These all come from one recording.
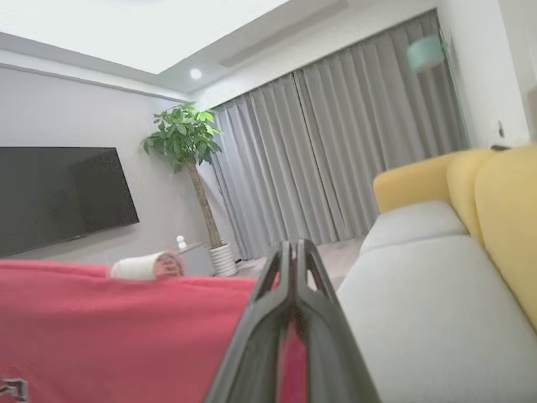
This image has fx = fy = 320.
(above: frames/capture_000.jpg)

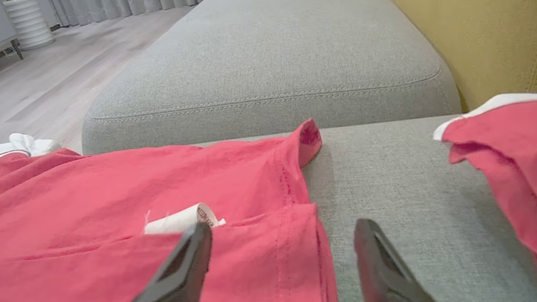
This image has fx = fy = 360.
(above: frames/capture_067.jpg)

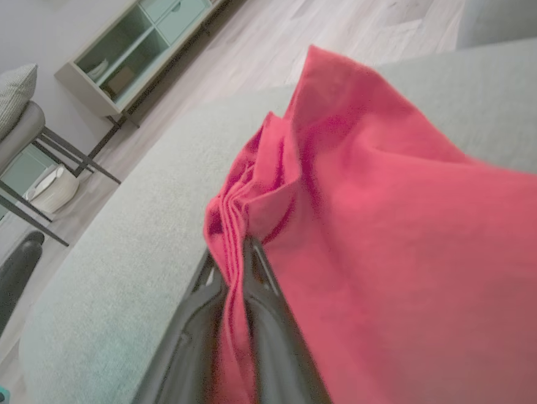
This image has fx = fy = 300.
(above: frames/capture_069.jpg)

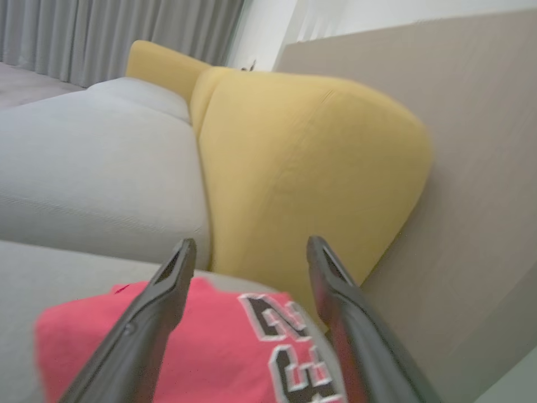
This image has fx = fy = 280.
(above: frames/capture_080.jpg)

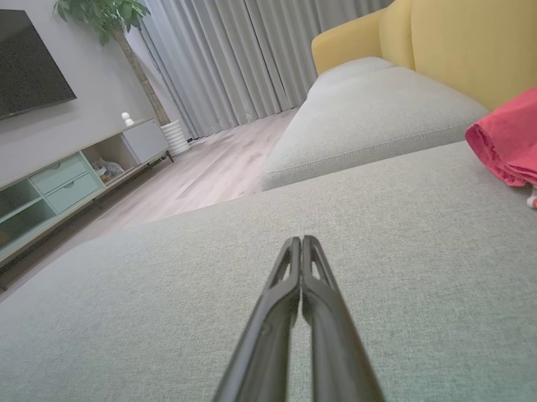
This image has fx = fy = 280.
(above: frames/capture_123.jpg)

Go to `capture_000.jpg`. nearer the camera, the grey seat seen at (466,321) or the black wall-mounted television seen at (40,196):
The grey seat
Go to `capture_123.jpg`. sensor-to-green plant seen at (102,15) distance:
278.4 centimetres
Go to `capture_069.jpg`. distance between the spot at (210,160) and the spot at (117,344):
20.6 centimetres
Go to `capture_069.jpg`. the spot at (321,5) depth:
145.6 centimetres
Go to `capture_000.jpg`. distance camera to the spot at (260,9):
296.7 centimetres
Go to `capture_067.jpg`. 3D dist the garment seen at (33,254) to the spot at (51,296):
3.0 centimetres
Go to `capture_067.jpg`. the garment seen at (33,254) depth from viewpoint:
16.6 centimetres
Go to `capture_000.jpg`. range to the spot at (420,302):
83.6 centimetres
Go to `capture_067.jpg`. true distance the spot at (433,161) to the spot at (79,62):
247.3 centimetres
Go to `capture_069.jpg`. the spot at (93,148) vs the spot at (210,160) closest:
The spot at (210,160)
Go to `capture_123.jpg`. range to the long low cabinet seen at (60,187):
196.7 centimetres
